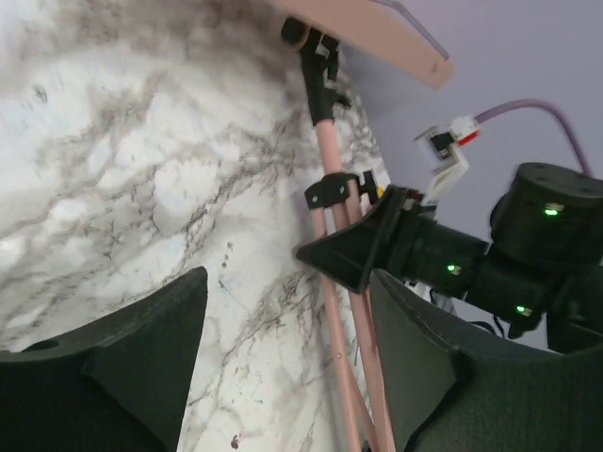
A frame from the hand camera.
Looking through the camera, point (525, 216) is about 25 centimetres away.
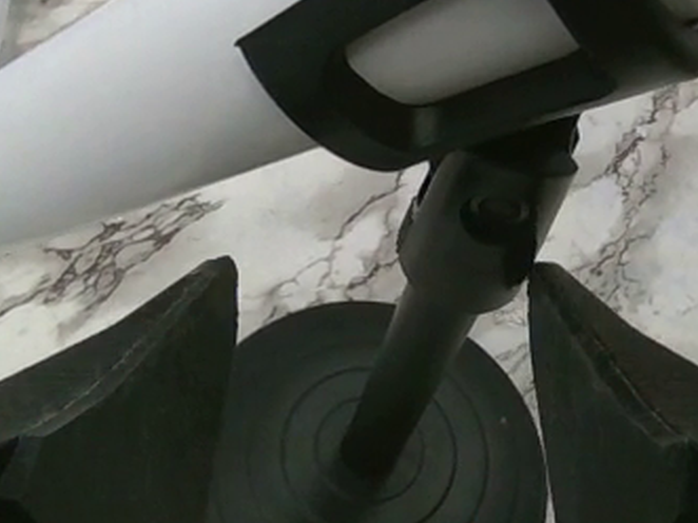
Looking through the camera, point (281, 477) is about 24 centimetres away.
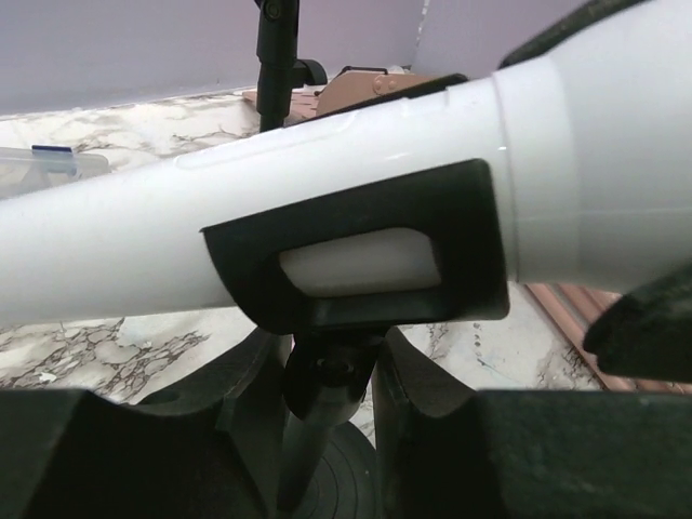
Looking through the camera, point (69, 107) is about 45 centimetres away.
